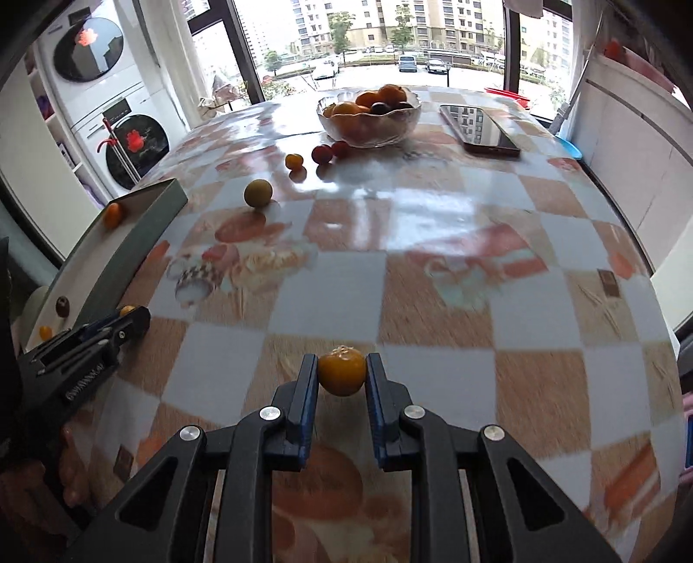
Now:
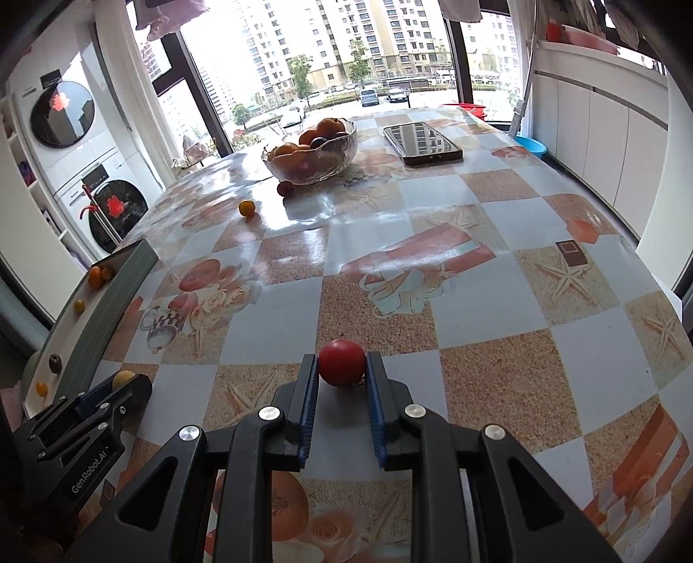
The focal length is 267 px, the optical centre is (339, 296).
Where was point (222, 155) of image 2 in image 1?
[252, 99]
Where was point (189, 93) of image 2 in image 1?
[224, 35]
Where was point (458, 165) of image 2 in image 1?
[515, 164]
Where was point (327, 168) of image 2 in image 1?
[387, 136]
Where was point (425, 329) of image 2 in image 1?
[485, 328]
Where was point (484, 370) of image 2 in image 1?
[529, 376]
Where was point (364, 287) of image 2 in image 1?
[429, 274]
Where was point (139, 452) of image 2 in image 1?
[163, 418]
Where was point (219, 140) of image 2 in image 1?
[251, 84]
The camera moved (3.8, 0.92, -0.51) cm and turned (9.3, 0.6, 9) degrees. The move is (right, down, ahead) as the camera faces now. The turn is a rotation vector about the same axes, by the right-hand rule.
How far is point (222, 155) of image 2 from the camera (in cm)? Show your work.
In image 1: (252, 99)
Lens distortion: too large to triangulate
Depth ≈ 163.1 cm
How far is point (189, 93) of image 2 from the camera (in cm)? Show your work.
In image 1: (224, 35)
Lens distortion: too large to triangulate
Depth ≈ 126.3 cm
